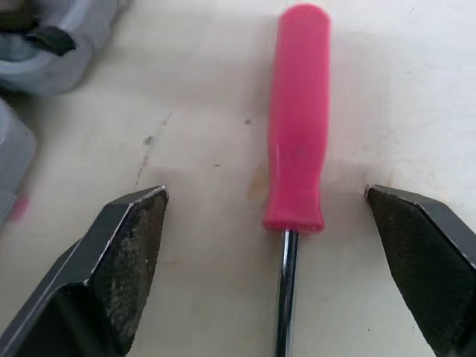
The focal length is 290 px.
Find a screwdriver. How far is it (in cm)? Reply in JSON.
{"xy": [298, 128], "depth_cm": 9.6}
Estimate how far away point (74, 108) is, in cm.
11.3
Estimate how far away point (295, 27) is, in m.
0.110
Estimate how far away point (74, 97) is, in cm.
11.4
